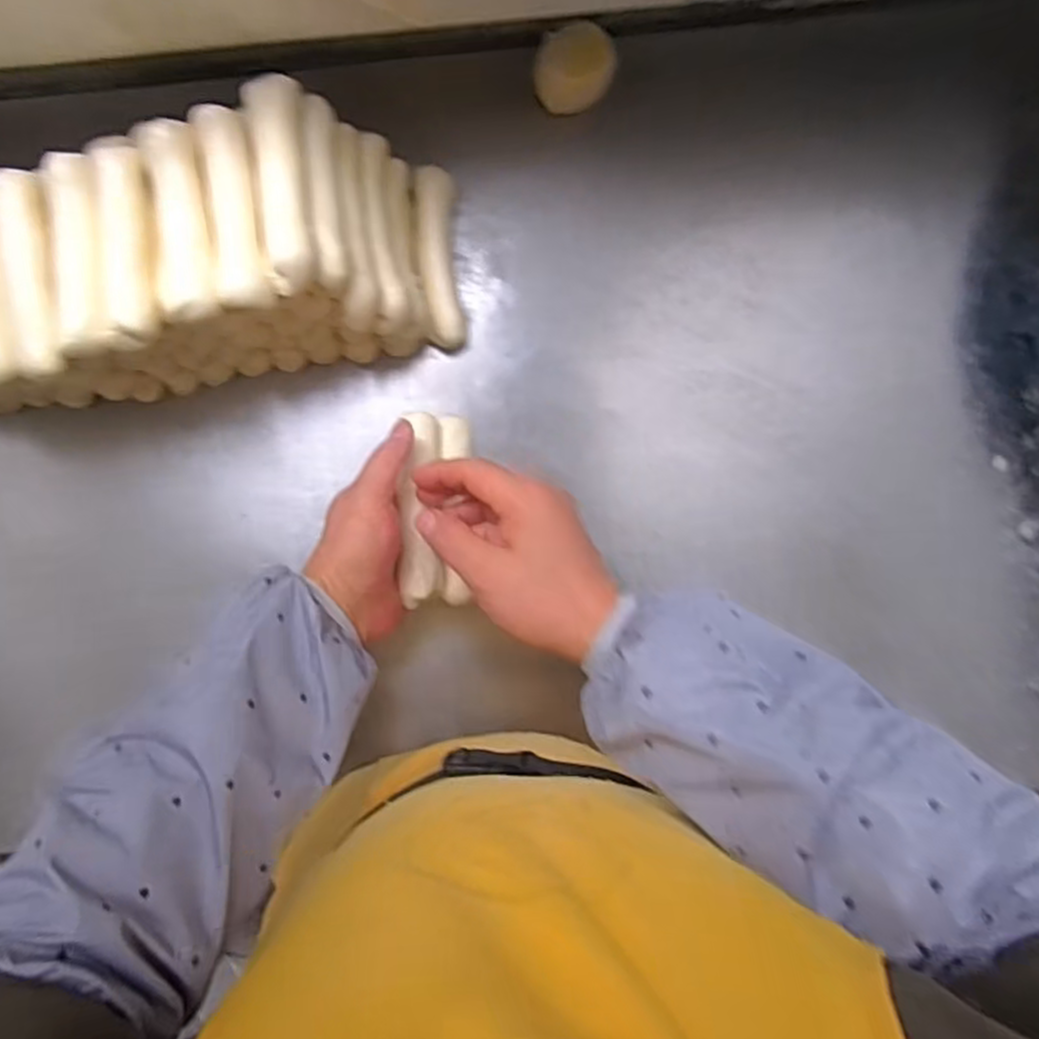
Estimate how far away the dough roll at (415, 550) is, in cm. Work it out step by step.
Opposite edges: (421, 412), (420, 606)
Physical size ≈ 13.0 cm
Size in the image = √((421 − 420)² + (606 − 412)²) = 194 px
Focal length ≈ 720 px
Depth = focal length × physical size / size in the image = 720 × 13.0 / 194 = 48.2 cm
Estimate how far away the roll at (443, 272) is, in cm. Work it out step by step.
Opposite edges: (429, 166), (448, 352)
Physical size ≈ 14.3 cm
Size in the image = √((448 − 429)² + (352 − 166)²) = 187 px
Depth = focal length × physical size / size in the image = 720 × 14.3 / 187 = 55.1 cm
